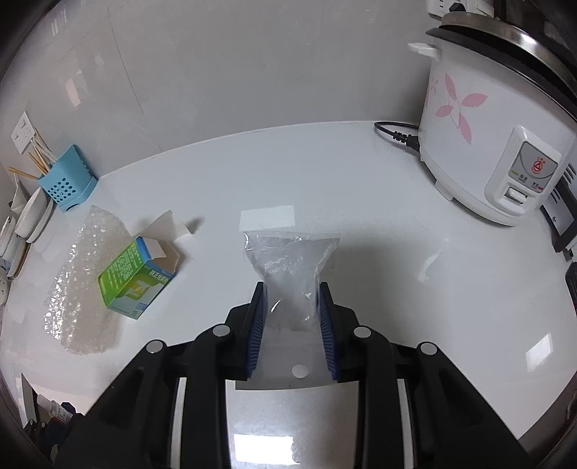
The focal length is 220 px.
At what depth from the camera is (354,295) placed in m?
0.19

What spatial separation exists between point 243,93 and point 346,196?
0.25m

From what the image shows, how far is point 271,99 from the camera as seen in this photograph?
32.4cm

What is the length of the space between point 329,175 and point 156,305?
0.26m

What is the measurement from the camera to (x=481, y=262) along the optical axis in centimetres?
18.6

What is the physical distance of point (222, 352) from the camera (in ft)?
0.23

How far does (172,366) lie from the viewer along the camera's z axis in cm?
6.4

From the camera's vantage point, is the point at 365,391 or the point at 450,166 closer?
the point at 365,391

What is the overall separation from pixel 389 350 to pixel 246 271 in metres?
0.17

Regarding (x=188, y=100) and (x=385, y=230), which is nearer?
(x=385, y=230)

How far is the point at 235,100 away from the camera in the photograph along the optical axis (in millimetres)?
317

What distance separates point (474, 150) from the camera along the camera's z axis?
0.522ft

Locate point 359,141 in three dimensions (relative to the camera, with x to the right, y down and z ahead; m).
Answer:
(0.104, -0.151, 0.323)

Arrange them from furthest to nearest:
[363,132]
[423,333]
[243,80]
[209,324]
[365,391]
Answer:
1. [363,132]
2. [243,80]
3. [209,324]
4. [423,333]
5. [365,391]

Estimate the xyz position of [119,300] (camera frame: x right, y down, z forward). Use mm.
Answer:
(-169, 63, 159)

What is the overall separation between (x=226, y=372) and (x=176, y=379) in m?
0.02

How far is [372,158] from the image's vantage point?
29.5 cm

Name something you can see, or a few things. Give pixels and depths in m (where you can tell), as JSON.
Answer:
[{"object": "clear plastic bag", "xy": [292, 267]}, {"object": "white desk", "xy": [361, 202], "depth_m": 0.249}, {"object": "rice cooker", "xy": [498, 119]}]
